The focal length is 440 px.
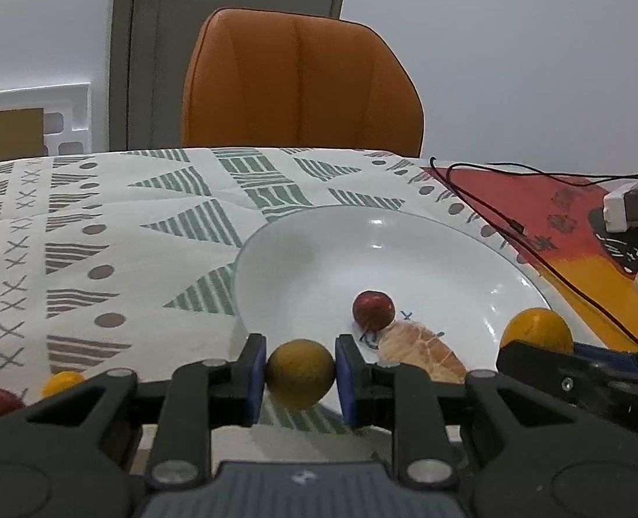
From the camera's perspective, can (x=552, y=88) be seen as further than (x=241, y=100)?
Yes

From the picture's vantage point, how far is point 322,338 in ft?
0.83

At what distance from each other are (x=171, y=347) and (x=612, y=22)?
37.71 inches

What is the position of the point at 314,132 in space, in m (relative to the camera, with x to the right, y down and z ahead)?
(-0.007, -0.239, 0.795)

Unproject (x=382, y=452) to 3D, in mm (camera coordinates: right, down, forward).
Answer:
(32, 97, 200)

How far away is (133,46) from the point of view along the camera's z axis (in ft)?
4.39

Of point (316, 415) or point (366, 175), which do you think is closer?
point (316, 415)

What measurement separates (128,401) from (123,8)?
5.285 feet

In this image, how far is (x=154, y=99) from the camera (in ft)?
4.88

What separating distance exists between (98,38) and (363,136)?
1124mm

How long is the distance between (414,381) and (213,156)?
412 mm

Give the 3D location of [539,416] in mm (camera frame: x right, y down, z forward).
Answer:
(47, 34, 79)

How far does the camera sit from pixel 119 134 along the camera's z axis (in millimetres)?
1497

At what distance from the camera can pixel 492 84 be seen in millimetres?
988

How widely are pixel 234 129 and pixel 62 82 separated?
3.653ft

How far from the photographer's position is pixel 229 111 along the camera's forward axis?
63.9 cm

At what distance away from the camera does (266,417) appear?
0.670 feet

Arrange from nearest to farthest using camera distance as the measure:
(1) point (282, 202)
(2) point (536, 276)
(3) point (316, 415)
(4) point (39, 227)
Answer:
(3) point (316, 415), (4) point (39, 227), (2) point (536, 276), (1) point (282, 202)

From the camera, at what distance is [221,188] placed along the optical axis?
15.34 inches

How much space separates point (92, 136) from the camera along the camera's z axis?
4.757 ft

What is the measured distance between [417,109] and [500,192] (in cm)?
32.6

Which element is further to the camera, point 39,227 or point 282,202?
point 282,202

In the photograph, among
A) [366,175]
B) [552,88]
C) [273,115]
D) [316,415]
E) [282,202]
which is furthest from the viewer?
[552,88]
